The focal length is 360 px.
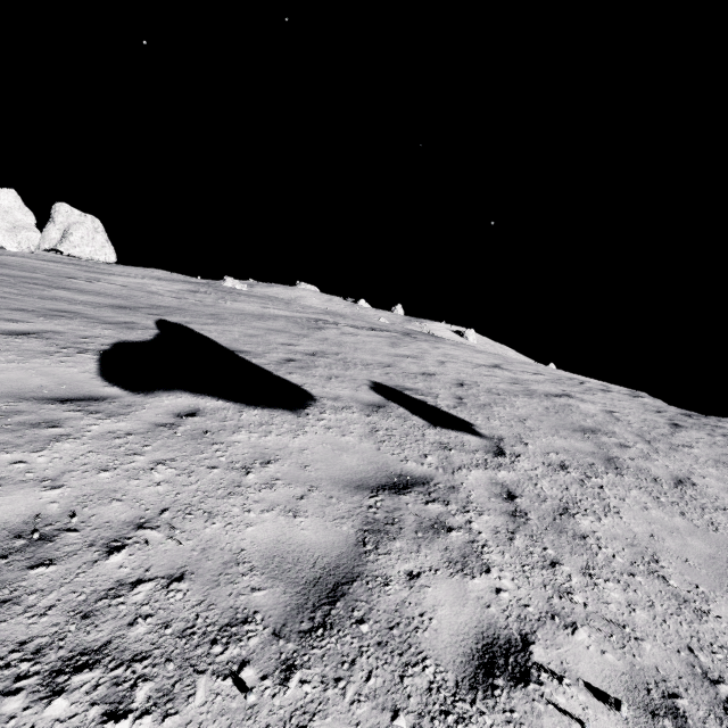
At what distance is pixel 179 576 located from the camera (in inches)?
93.9

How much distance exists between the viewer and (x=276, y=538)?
114 inches

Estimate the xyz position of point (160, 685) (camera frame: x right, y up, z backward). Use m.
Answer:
(-0.99, -1.57, -1.78)

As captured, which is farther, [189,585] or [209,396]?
[209,396]

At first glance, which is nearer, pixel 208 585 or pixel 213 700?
pixel 213 700

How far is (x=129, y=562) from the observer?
2404 mm

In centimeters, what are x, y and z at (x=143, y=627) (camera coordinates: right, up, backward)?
(-123, -147, -203)

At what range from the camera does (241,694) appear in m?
1.82

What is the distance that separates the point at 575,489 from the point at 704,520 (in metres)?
1.69

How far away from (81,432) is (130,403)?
2.97 feet

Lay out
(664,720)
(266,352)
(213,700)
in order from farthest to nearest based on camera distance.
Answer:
1. (266,352)
2. (664,720)
3. (213,700)

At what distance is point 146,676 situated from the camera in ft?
5.92

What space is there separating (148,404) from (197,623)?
332 centimetres

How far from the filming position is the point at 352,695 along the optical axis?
1.92m

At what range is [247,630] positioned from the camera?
6.99ft

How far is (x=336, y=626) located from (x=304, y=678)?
364 mm

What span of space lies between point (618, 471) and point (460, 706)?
5350 millimetres

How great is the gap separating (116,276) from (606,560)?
21276 millimetres

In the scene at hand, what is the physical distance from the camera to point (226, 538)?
279cm

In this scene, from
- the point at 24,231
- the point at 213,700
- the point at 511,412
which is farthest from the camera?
the point at 24,231

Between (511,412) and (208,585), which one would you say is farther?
(511,412)

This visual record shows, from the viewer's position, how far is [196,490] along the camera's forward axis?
10.7 feet

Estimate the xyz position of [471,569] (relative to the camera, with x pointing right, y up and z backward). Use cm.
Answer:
(89, -171, -303)
